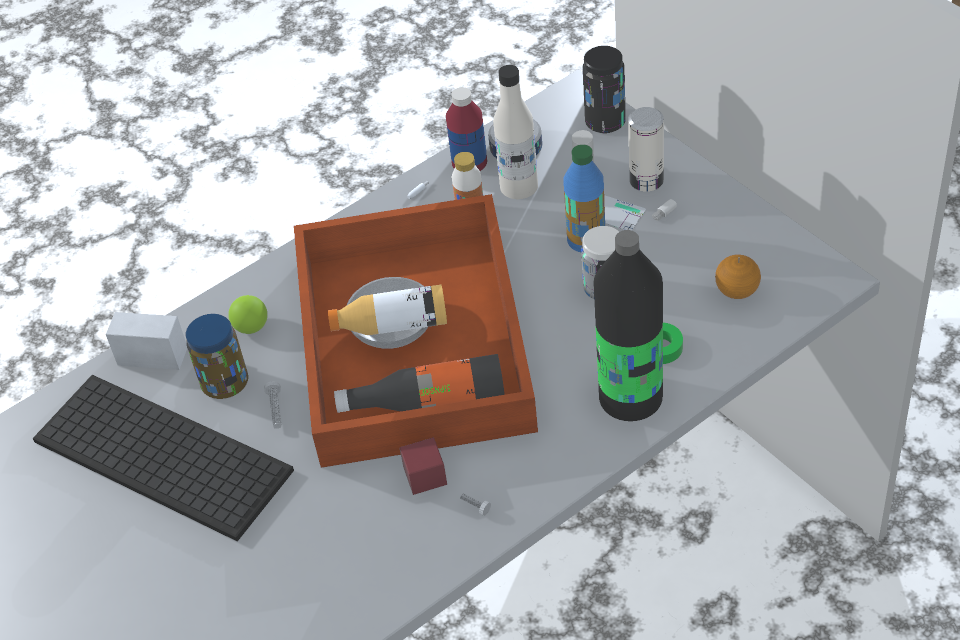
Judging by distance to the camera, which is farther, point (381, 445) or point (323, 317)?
point (323, 317)

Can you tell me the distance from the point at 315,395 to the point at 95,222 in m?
1.65

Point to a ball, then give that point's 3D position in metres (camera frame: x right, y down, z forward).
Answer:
[247, 314], at (-0.336, -0.008, 2.326)

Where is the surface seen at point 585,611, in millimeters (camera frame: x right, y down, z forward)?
(188, 520, 2875)

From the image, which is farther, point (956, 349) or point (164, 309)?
point (164, 309)

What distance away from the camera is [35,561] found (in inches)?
83.80

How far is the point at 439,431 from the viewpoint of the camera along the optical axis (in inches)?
85.42

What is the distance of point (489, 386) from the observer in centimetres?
220.3

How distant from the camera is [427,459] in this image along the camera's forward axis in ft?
6.97

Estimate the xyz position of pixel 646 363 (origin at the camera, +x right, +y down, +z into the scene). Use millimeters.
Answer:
(219, 57, 2116)

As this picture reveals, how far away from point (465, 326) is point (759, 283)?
42.7 centimetres

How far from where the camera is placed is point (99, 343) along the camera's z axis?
11.187 ft

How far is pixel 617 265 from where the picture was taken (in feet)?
6.61

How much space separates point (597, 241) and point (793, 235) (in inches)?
12.72

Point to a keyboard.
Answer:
(165, 456)

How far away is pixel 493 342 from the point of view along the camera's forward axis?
7.585 ft

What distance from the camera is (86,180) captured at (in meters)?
3.76

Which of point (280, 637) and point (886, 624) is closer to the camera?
point (280, 637)

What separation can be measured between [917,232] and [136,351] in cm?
114.8
